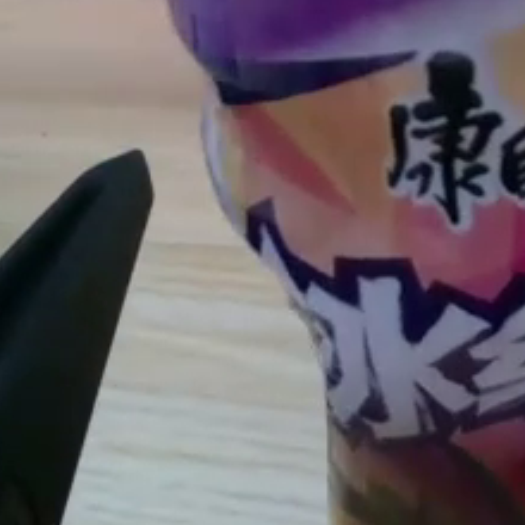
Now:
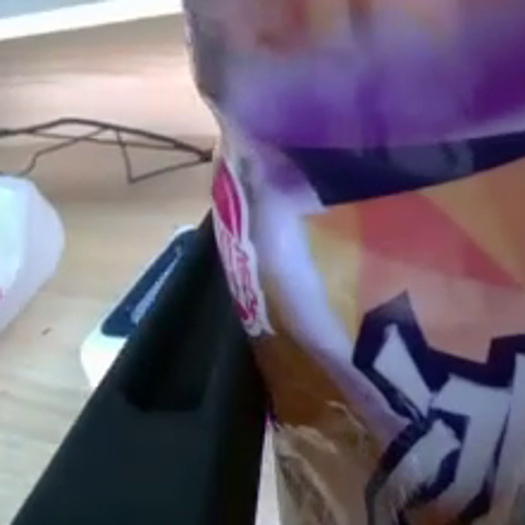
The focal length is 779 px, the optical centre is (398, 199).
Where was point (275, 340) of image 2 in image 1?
on the gripper
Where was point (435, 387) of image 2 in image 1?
moved
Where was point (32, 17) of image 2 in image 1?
out of view
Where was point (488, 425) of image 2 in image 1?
moved
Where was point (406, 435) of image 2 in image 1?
on the gripper
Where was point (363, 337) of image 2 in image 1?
on the gripper
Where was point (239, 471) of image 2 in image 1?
on the gripper
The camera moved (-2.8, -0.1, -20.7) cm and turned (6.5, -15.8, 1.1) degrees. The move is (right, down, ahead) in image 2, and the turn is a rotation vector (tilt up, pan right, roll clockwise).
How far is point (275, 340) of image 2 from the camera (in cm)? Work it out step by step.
Same point in image 1: it moves with the camera, so can't triangulate
Estimated depth ≈ 8.1 cm
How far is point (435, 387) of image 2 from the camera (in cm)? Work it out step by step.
Same point in image 1: it moved, so can't triangulate
Estimated depth ≈ 7.4 cm
